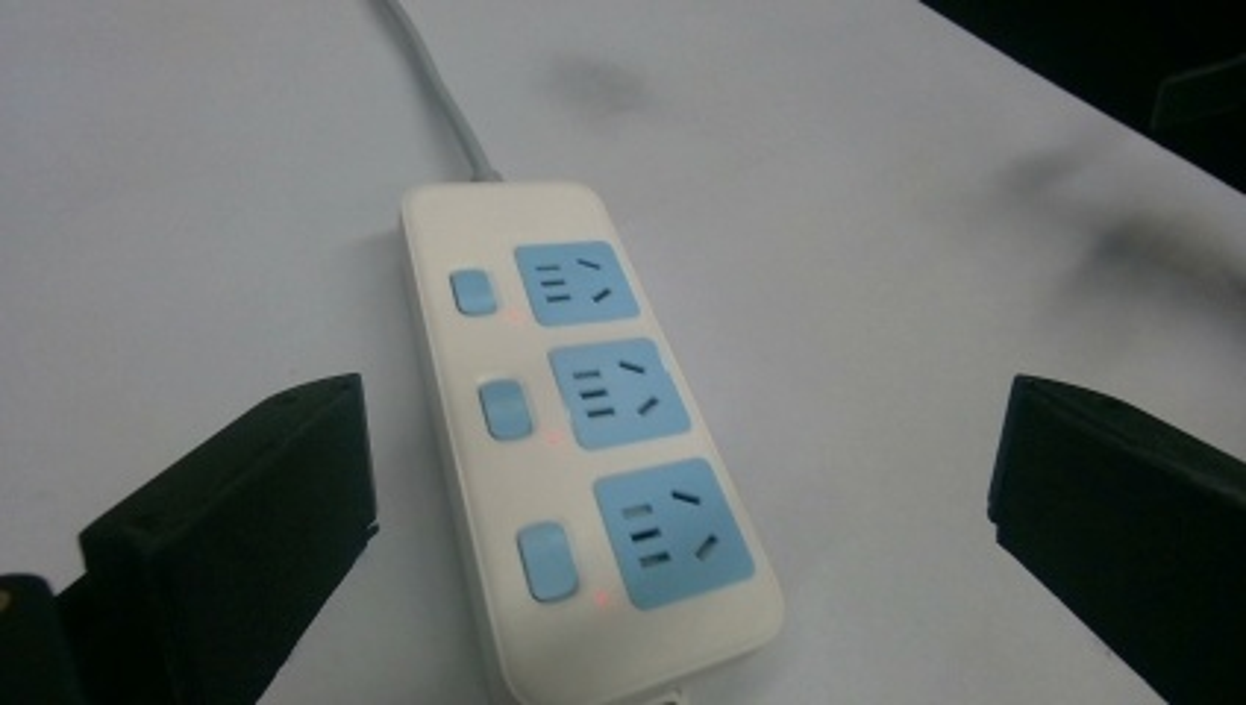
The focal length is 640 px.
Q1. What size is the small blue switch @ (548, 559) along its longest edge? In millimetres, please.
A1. 18 millimetres

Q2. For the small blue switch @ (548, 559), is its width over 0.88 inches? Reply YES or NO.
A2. NO

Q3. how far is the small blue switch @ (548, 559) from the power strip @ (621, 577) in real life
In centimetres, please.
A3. 1.8 centimetres

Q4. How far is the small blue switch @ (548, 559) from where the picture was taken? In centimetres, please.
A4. 15.0 centimetres

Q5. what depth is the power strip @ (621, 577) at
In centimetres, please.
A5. 15.2 centimetres

